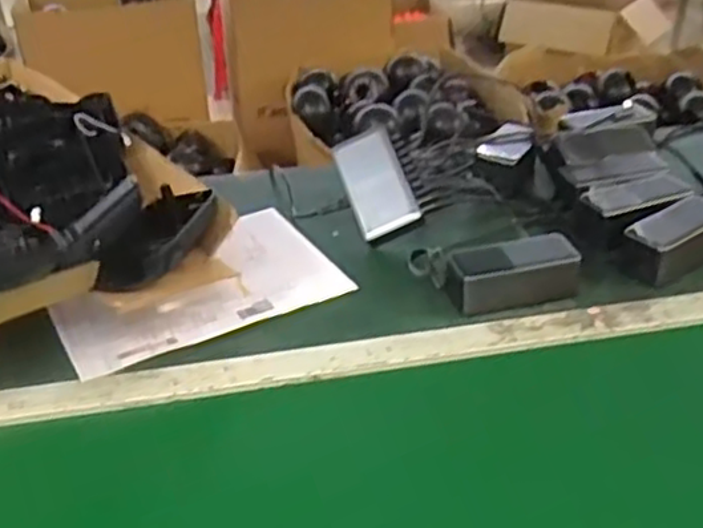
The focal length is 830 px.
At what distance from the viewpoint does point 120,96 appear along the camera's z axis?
2.40 m

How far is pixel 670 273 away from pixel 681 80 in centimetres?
146.1

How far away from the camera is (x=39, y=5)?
89.90 inches

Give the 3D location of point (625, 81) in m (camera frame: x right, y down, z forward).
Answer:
(0.668, -0.444, 2.012)

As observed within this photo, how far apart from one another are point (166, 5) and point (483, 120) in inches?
38.35

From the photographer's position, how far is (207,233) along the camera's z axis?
2.677 feet

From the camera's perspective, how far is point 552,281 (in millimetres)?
803

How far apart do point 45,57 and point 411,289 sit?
1.83m

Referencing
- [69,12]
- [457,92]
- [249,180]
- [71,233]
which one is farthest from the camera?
[69,12]

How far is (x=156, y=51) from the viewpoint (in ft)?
7.66

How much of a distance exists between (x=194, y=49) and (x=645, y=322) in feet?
5.97

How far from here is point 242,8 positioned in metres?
2.40

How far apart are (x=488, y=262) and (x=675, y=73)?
156.9 cm

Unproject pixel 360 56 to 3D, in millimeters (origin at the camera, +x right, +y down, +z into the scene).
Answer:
(27, -615, 2445)

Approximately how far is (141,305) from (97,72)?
180.3 cm

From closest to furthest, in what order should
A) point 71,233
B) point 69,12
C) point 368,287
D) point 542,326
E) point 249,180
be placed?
point 71,233 → point 542,326 → point 368,287 → point 249,180 → point 69,12

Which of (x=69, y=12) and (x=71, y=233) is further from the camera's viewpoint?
(x=69, y=12)

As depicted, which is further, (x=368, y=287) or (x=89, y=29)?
(x=89, y=29)

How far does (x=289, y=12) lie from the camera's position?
7.956ft

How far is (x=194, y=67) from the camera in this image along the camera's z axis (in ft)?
7.74

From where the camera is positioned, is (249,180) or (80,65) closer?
(249,180)

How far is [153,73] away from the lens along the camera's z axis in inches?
92.77

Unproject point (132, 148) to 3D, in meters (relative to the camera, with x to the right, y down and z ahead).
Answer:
(-0.244, -0.128, 0.916)
